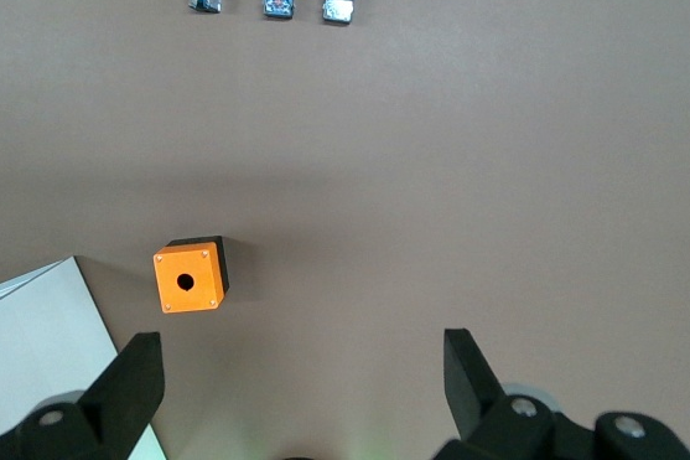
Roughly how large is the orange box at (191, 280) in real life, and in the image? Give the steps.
Real span ≈ 8.9 cm
Edge pixels: (188, 240), (194, 310)
Span in the image = √((194 - 188)² + (310 - 240)²) = 70 px
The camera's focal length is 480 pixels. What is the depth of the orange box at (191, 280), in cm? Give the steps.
Depth = focal length · real span / span in the image = 480 · 8.9 / 70 = 61.0 cm
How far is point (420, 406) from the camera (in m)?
0.68
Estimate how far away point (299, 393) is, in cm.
68.5
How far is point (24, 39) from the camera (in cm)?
62.3
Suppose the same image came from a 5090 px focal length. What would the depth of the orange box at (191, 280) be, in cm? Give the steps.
Depth = focal length · real span / span in the image = 5090 · 8.9 / 70 = 647.2 cm
